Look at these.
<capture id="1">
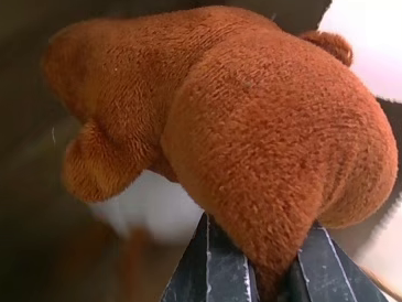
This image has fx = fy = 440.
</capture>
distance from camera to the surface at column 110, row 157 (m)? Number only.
0.110
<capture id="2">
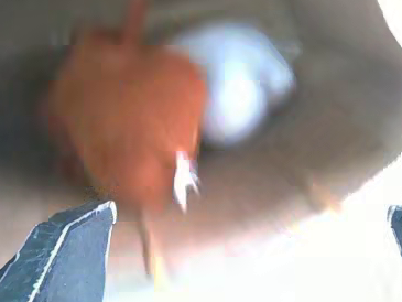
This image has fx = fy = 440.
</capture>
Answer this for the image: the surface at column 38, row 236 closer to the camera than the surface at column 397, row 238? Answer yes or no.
yes
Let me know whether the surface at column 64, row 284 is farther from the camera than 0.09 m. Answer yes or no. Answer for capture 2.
no
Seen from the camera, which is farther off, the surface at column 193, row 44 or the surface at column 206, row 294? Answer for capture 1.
surface at column 193, row 44
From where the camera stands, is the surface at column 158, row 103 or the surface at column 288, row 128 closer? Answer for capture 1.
surface at column 288, row 128
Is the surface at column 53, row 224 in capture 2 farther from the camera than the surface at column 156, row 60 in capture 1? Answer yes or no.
no
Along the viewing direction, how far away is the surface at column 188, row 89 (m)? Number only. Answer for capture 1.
0.088
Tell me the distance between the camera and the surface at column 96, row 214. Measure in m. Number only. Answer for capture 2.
0.092
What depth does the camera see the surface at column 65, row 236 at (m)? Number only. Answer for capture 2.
0.076
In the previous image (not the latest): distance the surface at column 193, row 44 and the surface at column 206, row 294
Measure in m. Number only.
0.060
